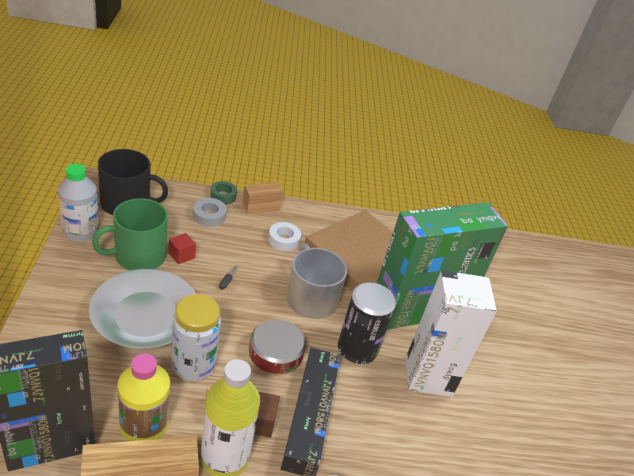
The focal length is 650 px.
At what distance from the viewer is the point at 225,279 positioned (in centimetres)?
108.7

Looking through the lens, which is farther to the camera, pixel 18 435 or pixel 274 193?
pixel 274 193

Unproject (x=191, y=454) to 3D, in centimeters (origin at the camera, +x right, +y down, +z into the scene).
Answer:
(-15.8, 27.3, 82.2)

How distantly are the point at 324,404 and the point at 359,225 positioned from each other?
418 millimetres

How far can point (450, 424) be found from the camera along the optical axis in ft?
3.160

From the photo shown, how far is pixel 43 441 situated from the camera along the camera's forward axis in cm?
78.5

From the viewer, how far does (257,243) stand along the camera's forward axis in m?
1.187

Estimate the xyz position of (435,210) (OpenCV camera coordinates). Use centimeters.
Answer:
(18.2, -4.2, 100.3)

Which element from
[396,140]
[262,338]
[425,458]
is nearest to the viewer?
[425,458]

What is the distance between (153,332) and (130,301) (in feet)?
0.241

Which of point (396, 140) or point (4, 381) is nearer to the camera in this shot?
point (4, 381)

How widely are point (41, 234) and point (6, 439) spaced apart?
1402mm

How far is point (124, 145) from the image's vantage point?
2.466 m

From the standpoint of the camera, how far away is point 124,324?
0.992 m

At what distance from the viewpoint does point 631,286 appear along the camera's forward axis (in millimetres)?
1279

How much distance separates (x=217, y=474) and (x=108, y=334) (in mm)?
270

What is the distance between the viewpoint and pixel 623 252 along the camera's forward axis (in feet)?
4.462
